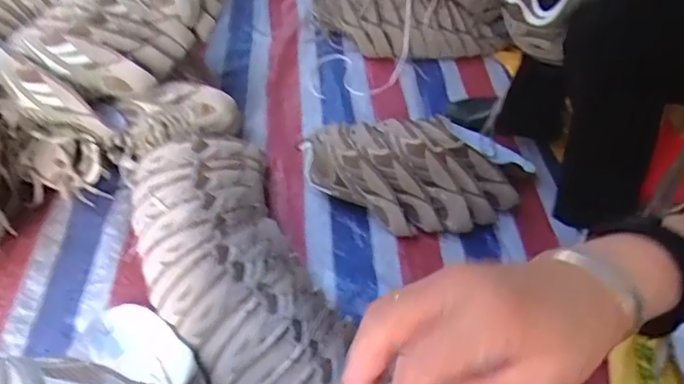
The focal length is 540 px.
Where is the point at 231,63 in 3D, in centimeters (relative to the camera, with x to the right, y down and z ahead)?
(-27.2, -31.6, 132.9)

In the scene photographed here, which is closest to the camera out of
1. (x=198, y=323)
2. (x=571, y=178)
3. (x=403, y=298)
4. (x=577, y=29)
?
(x=403, y=298)

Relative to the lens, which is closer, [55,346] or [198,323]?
[198,323]

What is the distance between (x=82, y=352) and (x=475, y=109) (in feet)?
2.944

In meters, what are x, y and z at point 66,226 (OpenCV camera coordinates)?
(-0.491, 0.062, 0.965)

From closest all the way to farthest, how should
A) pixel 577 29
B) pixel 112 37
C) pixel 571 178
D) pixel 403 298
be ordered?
pixel 403 298 < pixel 577 29 < pixel 112 37 < pixel 571 178

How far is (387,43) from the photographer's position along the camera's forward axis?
140.0 cm

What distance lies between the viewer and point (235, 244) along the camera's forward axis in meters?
0.821

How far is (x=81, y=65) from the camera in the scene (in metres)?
0.863

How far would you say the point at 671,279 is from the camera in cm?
26.7

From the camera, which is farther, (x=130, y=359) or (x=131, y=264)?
(x=131, y=264)

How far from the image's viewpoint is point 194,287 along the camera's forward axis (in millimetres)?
741

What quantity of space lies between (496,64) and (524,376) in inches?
48.97

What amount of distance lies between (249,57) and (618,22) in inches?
35.45

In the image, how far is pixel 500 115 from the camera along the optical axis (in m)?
1.125

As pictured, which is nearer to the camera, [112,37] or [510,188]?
[112,37]

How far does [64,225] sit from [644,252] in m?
0.949

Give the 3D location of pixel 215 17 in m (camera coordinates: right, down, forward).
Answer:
(-0.256, -0.354, 1.095)

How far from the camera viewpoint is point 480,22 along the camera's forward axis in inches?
54.82

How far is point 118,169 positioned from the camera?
1014 millimetres

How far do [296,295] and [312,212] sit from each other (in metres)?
0.265

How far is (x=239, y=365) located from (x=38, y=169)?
0.532 m

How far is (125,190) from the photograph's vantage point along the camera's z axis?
102.6 cm
